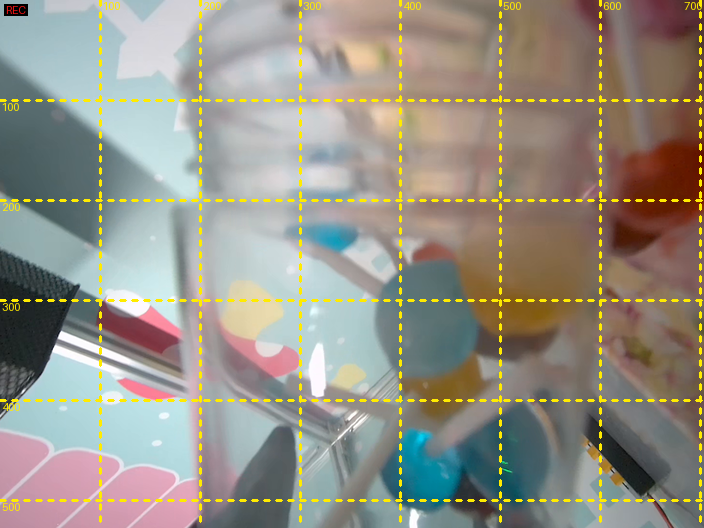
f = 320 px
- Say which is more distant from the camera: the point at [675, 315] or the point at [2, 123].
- the point at [2, 123]
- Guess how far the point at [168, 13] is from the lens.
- 32.6cm
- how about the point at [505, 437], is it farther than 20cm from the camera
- no
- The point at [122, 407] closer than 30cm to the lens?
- no
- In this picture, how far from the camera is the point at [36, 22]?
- 30.8cm
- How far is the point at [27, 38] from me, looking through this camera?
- 31.2cm
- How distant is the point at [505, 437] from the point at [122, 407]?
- 62.2cm
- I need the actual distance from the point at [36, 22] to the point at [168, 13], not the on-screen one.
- 10.5cm
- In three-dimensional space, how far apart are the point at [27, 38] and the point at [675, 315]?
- 48.5cm
